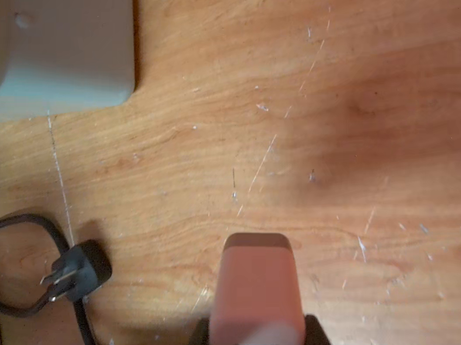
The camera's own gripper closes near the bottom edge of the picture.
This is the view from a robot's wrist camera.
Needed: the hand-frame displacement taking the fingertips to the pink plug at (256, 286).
left: 0.0 inches; up: 1.0 inches; back: 0.2 inches
